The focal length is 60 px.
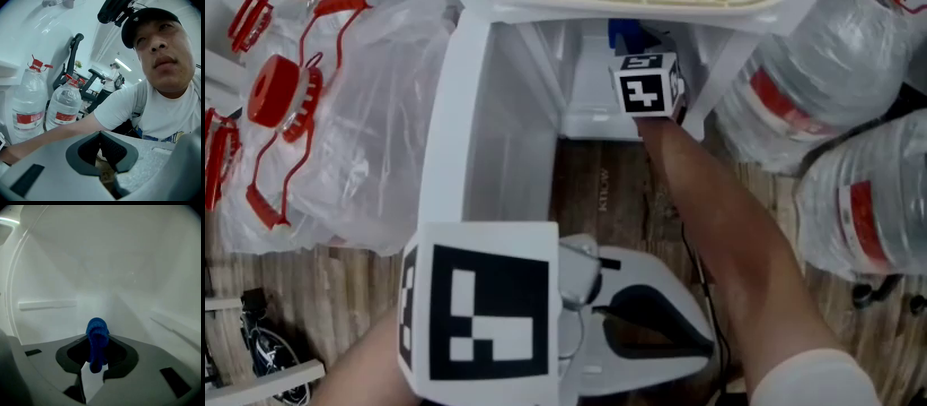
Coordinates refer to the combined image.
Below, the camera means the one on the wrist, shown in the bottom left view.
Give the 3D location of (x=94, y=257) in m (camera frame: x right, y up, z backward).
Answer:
(-0.017, 0.129, -0.134)

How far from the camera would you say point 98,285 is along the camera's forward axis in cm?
15.0

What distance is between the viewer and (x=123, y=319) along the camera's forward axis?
13.4cm

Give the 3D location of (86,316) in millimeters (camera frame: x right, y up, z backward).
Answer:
(-40, -32, -172)

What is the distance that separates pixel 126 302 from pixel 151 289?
6.4 centimetres

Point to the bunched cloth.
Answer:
(97, 343)

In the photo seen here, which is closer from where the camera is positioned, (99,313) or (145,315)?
(145,315)

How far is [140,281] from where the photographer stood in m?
0.110

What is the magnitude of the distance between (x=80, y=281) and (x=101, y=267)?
0.072 m

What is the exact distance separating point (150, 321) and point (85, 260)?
0.230m

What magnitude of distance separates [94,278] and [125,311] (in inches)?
4.56

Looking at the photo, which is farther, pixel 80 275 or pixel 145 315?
pixel 80 275

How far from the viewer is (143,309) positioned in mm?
114

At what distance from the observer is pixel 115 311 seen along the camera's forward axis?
0.462 feet

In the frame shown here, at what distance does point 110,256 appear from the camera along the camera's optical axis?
12.2cm

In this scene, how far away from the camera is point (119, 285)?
0.425ft

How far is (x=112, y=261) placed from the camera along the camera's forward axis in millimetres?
124
